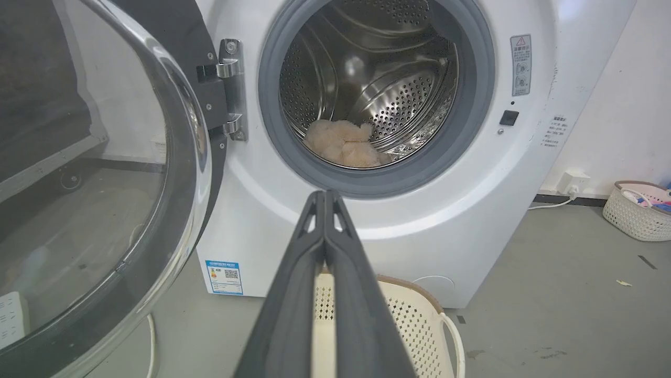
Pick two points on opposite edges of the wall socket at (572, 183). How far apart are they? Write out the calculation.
True span ~ 11.7 cm
Edge pixels: (566, 195), (580, 169)
Span in pixels = sqrt((580 - 566)**2 + (195 - 169)**2) = 30 px
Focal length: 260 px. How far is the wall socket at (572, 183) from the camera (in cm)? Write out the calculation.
Depth = focal length * true span / span in pixels = 260 * 11.7 / 30 = 101.4 cm
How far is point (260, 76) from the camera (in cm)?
35.8
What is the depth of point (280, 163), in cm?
42.9
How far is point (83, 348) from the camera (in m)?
0.197
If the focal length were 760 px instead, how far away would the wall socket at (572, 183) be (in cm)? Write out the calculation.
Depth = focal length * true span / span in pixels = 760 * 11.7 / 30 = 296.4 cm
